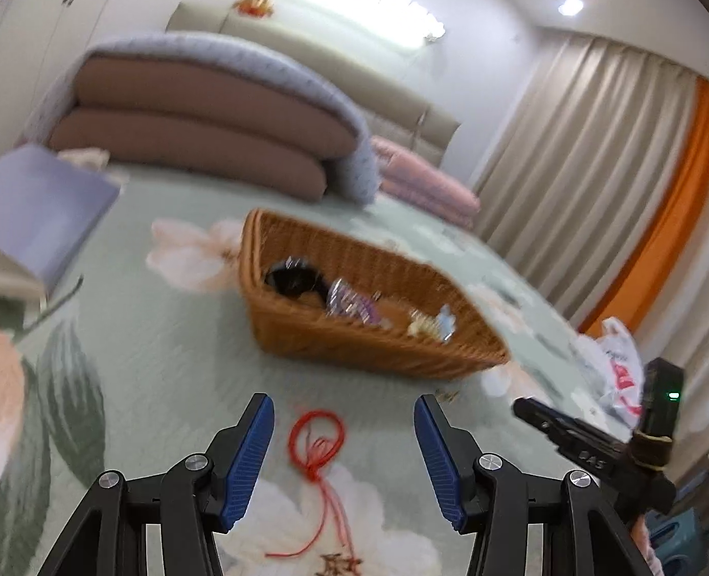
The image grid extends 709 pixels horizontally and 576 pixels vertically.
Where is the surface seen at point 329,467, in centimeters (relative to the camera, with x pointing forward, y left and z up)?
(18.3, 1.6, -11.7)

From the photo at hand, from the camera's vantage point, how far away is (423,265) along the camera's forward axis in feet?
1.429

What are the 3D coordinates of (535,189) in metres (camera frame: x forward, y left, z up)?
(1.803, -1.213, 0.686)

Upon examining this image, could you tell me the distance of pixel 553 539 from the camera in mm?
50

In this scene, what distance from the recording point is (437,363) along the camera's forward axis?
285 mm

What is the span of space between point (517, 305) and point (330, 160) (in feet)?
2.099

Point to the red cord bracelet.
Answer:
(320, 441)

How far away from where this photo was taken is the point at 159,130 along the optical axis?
0.450 metres

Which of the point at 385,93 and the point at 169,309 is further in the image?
the point at 385,93

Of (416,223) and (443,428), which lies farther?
(416,223)

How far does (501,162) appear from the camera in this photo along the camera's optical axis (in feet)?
6.875

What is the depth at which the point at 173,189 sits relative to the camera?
0.441m

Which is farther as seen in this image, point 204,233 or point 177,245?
point 204,233

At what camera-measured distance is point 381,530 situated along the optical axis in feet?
0.511

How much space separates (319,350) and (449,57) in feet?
7.651

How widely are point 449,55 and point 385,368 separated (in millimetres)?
2311

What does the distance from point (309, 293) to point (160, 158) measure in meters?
0.449

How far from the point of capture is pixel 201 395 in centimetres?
18.4
